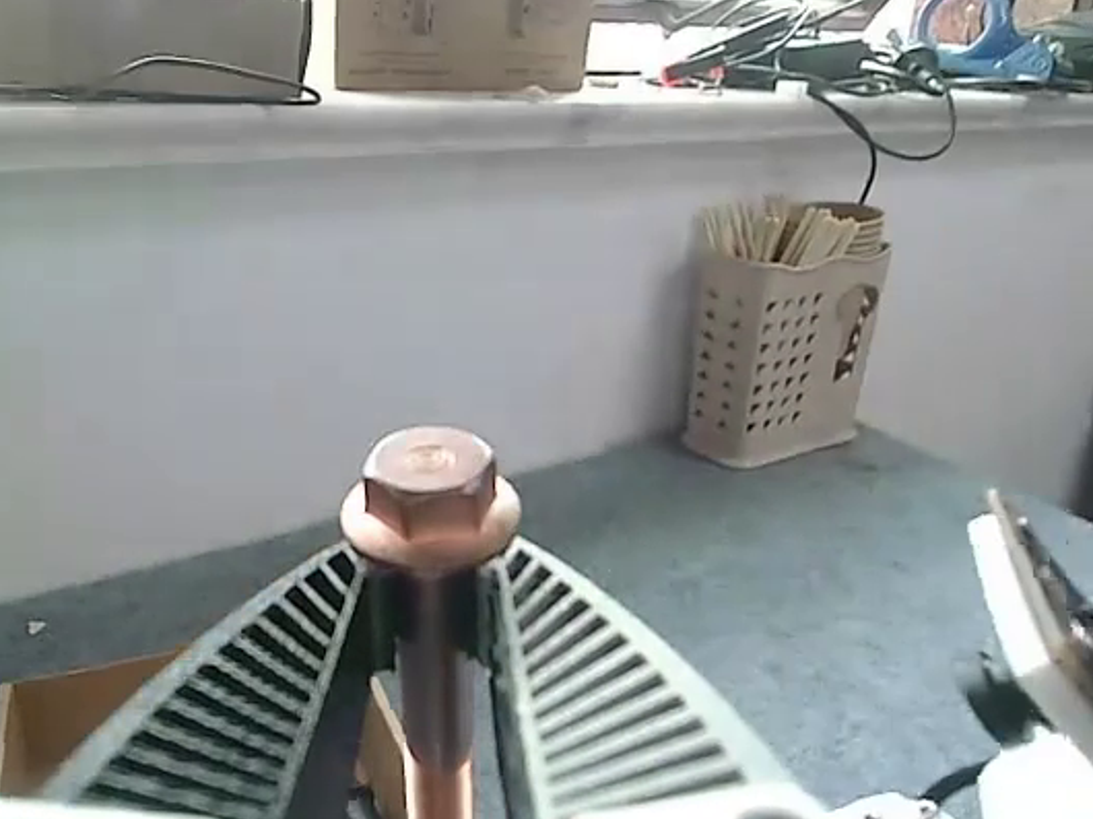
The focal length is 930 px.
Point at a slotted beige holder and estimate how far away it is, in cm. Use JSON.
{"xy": [784, 331], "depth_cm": 65.0}
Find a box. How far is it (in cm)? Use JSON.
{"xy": [469, 5], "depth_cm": 54.9}
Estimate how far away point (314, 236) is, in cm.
53.5
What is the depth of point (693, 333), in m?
0.70
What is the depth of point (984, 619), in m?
0.53
